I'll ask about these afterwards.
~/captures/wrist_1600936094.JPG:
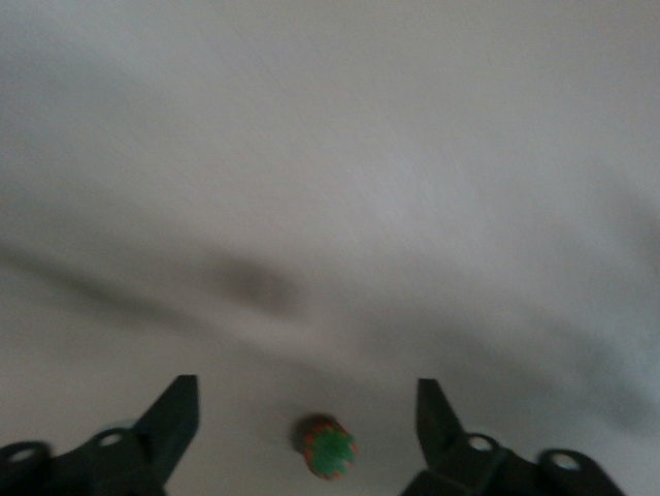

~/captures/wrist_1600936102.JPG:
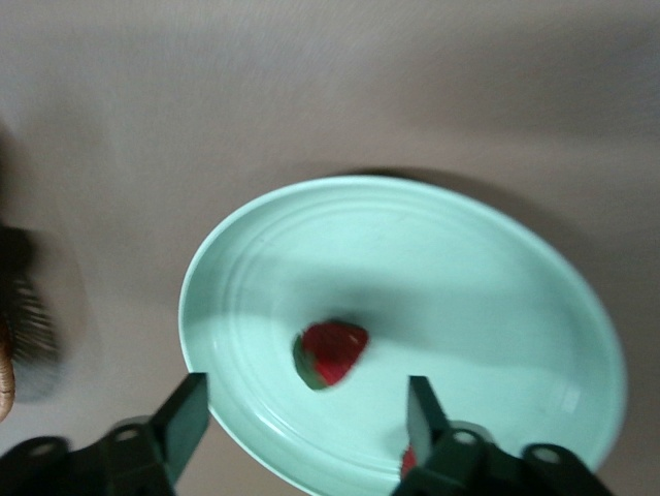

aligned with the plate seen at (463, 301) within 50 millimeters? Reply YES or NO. NO.
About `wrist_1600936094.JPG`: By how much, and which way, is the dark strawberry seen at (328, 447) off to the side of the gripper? 8 millimeters right.
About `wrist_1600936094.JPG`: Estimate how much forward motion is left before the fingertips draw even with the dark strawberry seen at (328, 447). 58 millimeters.
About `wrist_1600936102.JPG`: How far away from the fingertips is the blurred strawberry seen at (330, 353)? 28 millimeters.
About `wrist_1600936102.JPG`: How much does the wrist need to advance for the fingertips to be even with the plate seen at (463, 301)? 18 millimeters.
